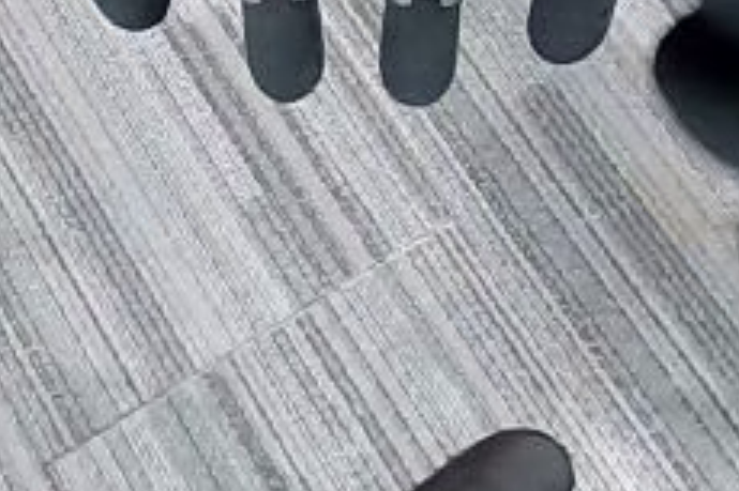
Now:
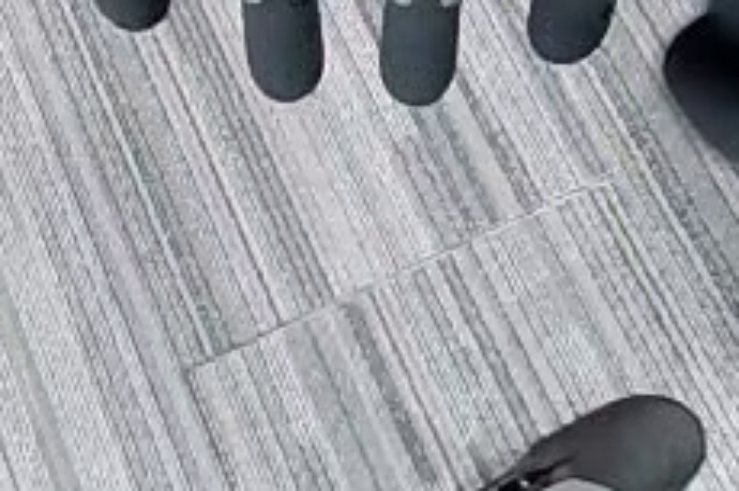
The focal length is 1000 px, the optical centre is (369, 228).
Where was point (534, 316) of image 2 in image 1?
[397, 363]
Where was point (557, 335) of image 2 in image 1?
[420, 380]
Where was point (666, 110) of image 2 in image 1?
[503, 147]
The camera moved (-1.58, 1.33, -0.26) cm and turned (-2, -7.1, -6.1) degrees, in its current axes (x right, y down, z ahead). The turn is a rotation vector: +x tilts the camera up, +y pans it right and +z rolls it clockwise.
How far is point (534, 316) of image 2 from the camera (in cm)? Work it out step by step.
In image 1: (397, 363)
Lens distortion: small
With the camera's turn undone = (397, 363) rotated by (2, 7.1, 6.1) degrees = (509, 338)
Parallax in x = 509 - 534 = -25 px
Pixels from centre = 509 - 369 = 140 px
Depth = (focal length * move right - pixels from centre * move ahead) / parallax = (1000 * (-1.58) - 140 * (-0.26)) / (-25) = (-1580 - (-36.4)) / (-25) = -1543.6 / (-25) = 61.7 cm
